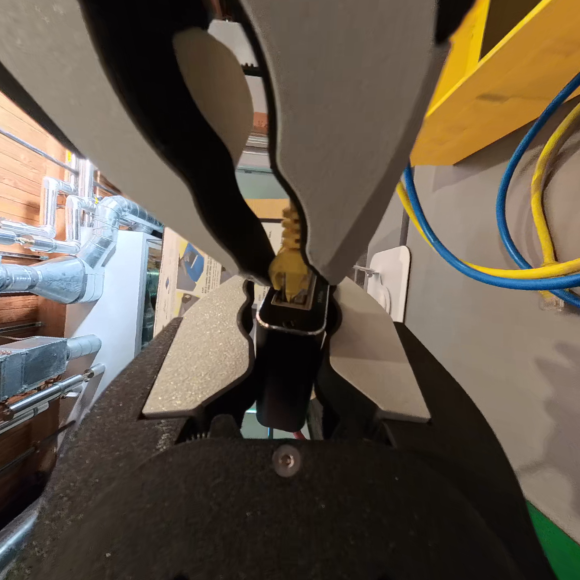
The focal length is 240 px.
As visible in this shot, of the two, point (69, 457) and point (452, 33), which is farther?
point (69, 457)

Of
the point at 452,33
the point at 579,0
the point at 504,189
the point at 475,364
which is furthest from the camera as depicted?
the point at 475,364

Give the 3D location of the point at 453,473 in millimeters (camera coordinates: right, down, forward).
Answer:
(35, 39, 51)

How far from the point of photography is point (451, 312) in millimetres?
301

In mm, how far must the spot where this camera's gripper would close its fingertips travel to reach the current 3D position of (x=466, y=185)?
291

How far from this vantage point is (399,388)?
68 mm

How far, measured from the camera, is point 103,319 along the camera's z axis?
2.649m

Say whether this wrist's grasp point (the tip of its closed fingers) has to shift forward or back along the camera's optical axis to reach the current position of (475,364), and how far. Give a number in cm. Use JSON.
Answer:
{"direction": "forward", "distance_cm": 11.6}

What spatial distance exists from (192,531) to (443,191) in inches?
16.34

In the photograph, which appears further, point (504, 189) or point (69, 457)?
point (504, 189)

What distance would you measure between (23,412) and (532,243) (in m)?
2.916

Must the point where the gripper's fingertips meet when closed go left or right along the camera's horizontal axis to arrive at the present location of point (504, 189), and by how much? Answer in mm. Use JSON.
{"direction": "right", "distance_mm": 199}

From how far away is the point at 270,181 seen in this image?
13.905ft

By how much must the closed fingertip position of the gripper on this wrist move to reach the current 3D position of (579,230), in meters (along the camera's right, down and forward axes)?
(0.216, -0.035, 0.037)

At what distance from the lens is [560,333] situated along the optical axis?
0.609ft

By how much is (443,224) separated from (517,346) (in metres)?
0.180

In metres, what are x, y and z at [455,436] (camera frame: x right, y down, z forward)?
(0.039, 0.035, 0.058)

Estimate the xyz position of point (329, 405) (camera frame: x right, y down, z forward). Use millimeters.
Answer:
(12, 35, 73)

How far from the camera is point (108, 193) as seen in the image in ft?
10.569

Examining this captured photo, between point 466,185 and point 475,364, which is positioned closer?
point 475,364

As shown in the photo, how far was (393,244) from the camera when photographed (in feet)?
1.532

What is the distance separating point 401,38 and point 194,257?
49.6 cm

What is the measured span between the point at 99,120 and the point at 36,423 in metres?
4.032

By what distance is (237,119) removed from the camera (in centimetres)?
7.5

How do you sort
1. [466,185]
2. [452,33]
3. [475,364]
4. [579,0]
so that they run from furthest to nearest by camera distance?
[466,185] → [475,364] → [579,0] → [452,33]

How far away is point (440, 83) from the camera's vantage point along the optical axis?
0.311 meters

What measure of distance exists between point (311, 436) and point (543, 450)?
12.584ft
